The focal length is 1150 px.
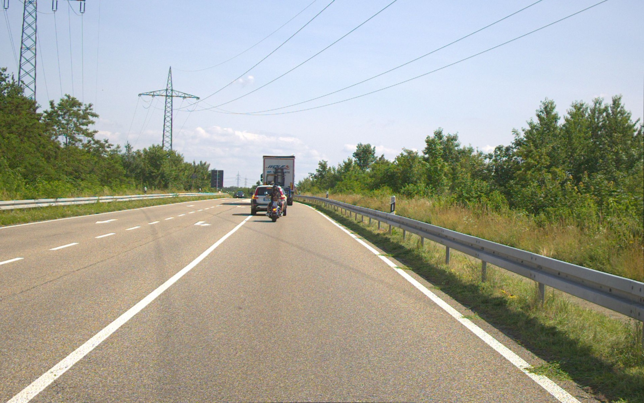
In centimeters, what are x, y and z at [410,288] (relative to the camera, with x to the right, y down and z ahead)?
(135, 136, 1712)

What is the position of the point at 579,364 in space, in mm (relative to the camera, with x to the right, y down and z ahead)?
(2171, 1390, 9623)

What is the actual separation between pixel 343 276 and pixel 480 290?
3.48 meters

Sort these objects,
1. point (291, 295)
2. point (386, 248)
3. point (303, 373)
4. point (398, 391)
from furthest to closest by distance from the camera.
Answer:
point (386, 248), point (291, 295), point (303, 373), point (398, 391)

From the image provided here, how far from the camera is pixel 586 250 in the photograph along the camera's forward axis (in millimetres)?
25335

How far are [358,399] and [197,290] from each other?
27.2ft

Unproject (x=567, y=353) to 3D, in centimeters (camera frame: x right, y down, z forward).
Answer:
(222, 139, 1034)

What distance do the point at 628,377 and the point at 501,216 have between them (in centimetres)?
2882

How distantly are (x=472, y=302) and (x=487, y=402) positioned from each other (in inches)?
277

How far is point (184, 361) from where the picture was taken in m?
9.88

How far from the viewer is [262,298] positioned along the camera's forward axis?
50.5 feet

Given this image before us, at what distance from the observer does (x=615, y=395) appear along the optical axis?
839cm

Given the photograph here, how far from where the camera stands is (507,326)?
494 inches

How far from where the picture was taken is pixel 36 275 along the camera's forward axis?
60.1 ft

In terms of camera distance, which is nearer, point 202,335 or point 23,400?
point 23,400

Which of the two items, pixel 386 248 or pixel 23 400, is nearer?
pixel 23 400

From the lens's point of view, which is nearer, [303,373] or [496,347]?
[303,373]

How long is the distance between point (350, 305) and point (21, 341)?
5.00 m

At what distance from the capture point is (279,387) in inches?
338

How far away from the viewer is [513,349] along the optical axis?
10.9m

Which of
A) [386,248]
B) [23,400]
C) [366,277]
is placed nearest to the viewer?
[23,400]

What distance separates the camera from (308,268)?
20.8 m

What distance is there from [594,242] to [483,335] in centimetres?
1379
